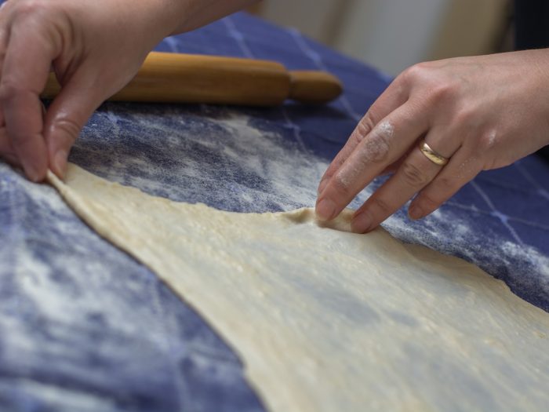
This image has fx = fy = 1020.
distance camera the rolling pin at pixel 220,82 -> 40.0in
